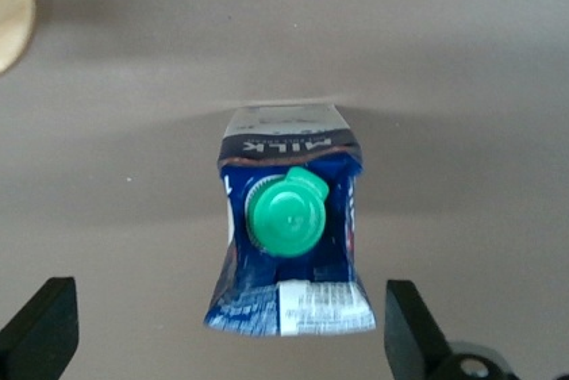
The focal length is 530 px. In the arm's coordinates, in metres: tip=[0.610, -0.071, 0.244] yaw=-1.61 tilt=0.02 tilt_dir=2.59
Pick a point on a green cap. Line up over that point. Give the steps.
Green cap: pixel (284, 207)
Going straight down, the gripper lands at: (239, 256)
Offset right in the picture ≈ 0.018 m
Offset up in the picture ≈ 0.021 m
Picture right, in the arm's axes = (cos(yaw), sin(yaw)) = (cos(-1.61), sin(-1.61)) = (-0.039, -0.999)
Picture up, in the arm's axes = (-sin(yaw), cos(yaw)) = (0.999, -0.039)
Move = offset right × picture right + offset up × picture up = 0.018 × (-0.039, -0.999) + 0.021 × (0.999, -0.039) = (0.020, -0.019) m
Target = tip + move = (0.610, -0.071) + (0.020, -0.019) = (0.630, -0.090) m
Length of the move = √(0.020² + (-0.019)²) = 0.028 m
Lined up already (within 0.02 m)? 0.028 ≥ 0.02, so no
